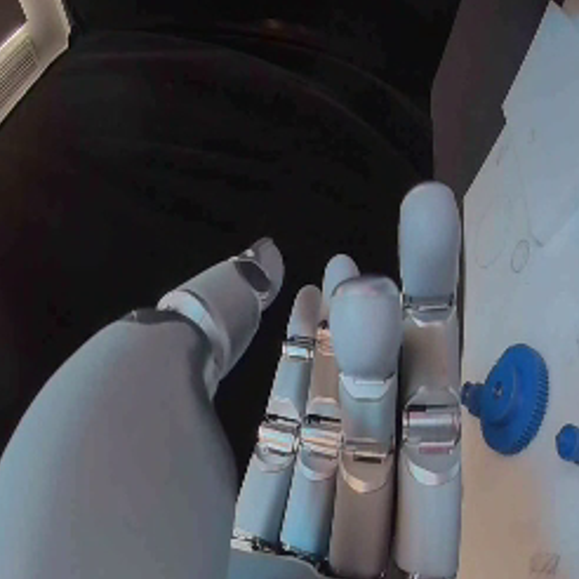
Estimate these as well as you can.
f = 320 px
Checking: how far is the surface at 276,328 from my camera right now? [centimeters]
I'd estimate 63.1 cm.
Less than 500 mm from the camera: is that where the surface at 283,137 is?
no
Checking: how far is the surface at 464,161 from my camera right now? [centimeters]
I'd estimate 49.8 cm.
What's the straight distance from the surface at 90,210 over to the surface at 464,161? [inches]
About 32.1 in apart.
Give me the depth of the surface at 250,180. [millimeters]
Its depth is about 788 mm.
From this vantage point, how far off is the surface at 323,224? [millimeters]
It's about 759 mm away.
